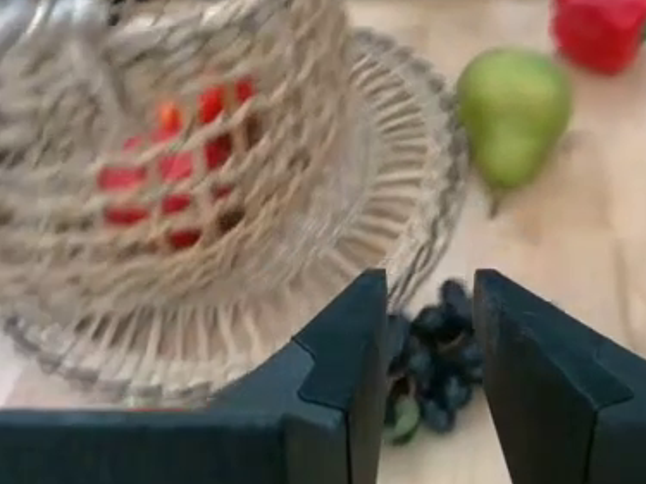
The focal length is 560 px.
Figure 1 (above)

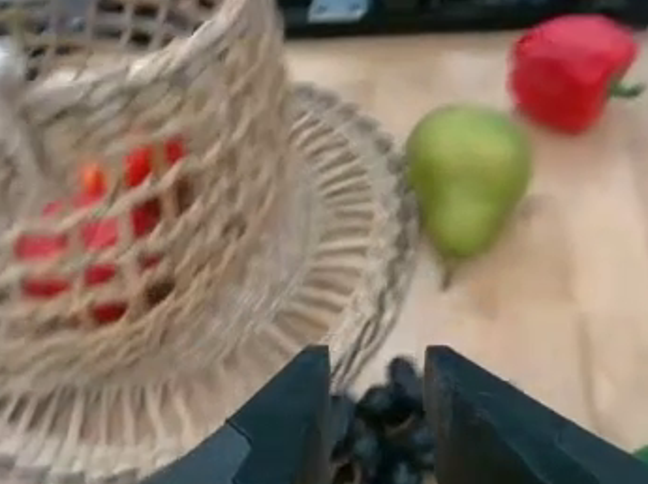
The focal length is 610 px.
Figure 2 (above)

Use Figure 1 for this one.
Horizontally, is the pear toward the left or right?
right
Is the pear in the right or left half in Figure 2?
right
